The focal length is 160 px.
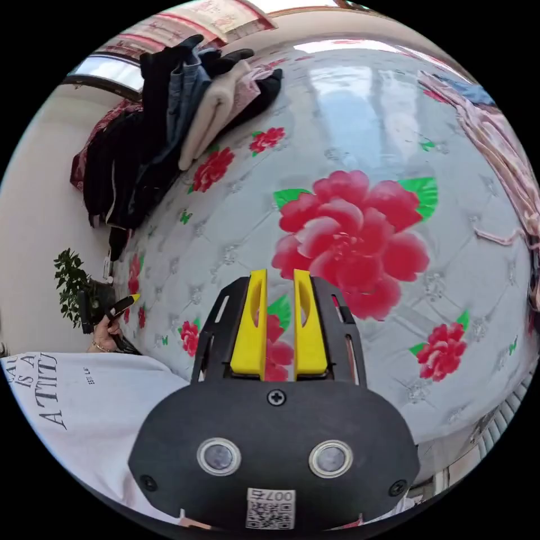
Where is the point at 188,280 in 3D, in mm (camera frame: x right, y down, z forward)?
(-224, 14, 410)

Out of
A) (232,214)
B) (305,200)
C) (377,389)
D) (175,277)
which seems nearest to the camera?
(377,389)

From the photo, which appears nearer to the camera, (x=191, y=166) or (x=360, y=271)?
(x=360, y=271)

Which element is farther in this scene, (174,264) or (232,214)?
(174,264)

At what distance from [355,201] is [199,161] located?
56.6cm

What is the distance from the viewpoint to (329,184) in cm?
24.7

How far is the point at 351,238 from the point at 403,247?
0.083 meters

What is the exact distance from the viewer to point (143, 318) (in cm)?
58.1

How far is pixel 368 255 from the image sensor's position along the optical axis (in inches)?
8.29

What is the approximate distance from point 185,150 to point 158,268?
17.75 inches

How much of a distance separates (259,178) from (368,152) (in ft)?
0.787

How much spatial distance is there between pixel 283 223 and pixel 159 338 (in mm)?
584

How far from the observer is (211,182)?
41.6 cm

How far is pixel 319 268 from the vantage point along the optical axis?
0.806ft

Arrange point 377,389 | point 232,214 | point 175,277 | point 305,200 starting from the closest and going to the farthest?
1. point 377,389
2. point 305,200
3. point 232,214
4. point 175,277

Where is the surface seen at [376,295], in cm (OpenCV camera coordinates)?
(15.8, 2.9, 20.0)

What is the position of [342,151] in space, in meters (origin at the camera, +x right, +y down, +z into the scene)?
(0.146, -0.246, 0.237)

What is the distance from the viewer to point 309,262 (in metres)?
0.255

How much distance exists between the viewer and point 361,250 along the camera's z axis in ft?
0.711

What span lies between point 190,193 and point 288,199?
1.246 feet

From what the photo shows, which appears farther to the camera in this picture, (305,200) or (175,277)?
(175,277)

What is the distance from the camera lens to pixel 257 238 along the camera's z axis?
30.9cm

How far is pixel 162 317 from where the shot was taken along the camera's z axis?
0.477 meters
